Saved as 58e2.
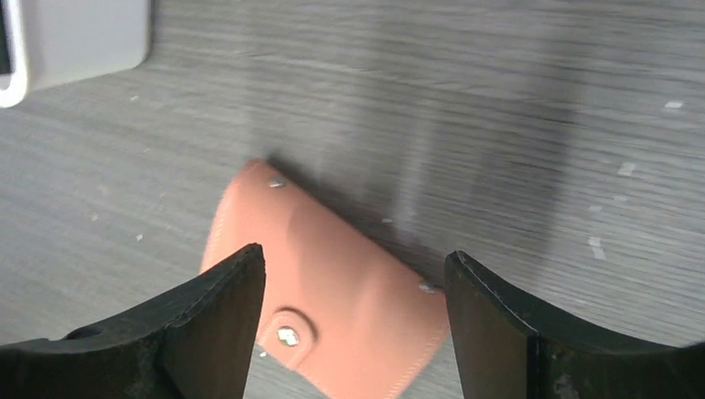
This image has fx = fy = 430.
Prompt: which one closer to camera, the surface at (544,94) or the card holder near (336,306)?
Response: The surface at (544,94)

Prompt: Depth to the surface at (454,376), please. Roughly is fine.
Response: ~0.19 meters

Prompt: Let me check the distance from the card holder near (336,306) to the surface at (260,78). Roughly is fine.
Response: ~0.10 meters

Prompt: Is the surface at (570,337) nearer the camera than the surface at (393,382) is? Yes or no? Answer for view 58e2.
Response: Yes

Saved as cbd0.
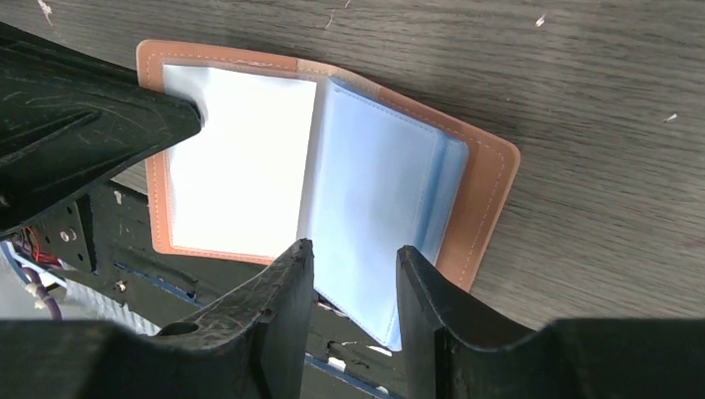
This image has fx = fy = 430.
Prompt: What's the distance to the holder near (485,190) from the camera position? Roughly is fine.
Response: ~0.14 meters

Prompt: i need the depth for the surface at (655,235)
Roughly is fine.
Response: ~0.14 meters

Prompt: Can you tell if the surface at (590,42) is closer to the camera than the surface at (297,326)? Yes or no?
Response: No

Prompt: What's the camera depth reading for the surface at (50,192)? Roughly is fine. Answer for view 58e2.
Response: ~0.26 meters

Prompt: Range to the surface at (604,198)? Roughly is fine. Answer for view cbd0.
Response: ~0.15 meters

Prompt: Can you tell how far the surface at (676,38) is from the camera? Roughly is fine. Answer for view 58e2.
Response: ~0.12 meters

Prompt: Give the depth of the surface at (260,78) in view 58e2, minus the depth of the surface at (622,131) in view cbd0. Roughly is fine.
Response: 0.04 meters

